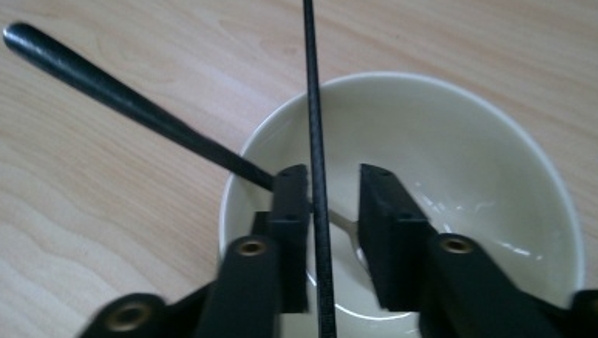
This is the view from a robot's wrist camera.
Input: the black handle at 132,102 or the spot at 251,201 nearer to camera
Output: black handle at 132,102
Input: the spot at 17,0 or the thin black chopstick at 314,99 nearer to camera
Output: thin black chopstick at 314,99
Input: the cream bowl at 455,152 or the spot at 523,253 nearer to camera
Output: spot at 523,253
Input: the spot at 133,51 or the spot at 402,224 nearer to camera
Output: spot at 402,224
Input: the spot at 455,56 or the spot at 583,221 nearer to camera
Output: spot at 583,221
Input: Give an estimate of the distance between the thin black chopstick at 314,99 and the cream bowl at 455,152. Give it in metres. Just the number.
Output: 0.068
